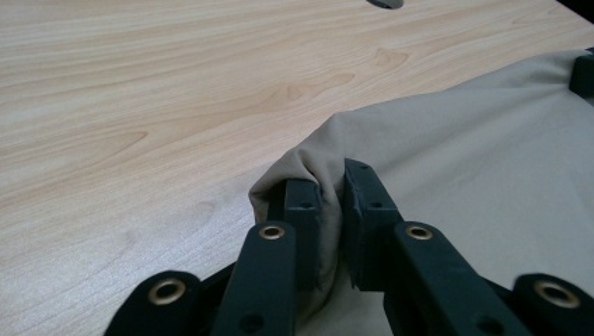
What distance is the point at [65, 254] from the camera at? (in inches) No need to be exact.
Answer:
6in
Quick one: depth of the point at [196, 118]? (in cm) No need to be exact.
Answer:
20cm
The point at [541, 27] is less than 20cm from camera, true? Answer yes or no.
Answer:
no
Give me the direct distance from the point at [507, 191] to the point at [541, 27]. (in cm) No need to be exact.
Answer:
29cm
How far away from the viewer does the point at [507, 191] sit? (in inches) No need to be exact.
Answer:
7in
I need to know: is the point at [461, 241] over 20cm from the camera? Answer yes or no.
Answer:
no
